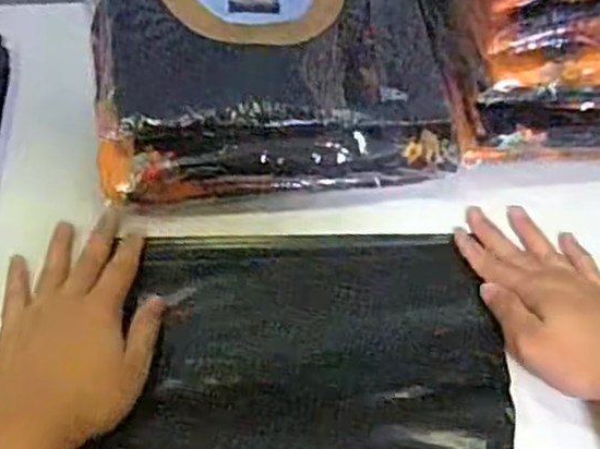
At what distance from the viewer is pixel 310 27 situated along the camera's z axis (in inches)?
22.85

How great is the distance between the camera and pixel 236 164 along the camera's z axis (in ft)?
1.774

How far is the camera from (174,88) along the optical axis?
21.05 inches

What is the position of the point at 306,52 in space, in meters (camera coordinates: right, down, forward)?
(0.004, -0.126, 0.566)

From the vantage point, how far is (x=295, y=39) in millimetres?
571

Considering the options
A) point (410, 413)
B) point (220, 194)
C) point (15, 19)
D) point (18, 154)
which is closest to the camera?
point (410, 413)

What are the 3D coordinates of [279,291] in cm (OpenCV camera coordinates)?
(-1.4, 4.8, 52.6)

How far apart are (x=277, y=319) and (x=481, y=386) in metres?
0.144

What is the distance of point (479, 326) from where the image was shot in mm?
497

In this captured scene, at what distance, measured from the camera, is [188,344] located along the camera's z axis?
497mm

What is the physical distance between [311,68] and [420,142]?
0.316ft

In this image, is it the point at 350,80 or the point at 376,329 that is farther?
the point at 350,80

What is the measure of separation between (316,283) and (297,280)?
1.4 centimetres

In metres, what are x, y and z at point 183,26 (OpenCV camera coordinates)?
(-0.085, -0.144, 0.561)

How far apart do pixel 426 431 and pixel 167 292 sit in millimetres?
203

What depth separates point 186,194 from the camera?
1.773ft

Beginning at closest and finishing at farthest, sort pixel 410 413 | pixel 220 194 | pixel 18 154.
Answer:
pixel 410 413 < pixel 220 194 < pixel 18 154

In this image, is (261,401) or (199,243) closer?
(261,401)

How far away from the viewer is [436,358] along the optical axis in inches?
18.85

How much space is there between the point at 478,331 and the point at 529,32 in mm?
196

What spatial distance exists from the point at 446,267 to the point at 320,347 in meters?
0.110

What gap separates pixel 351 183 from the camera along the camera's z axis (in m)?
0.547
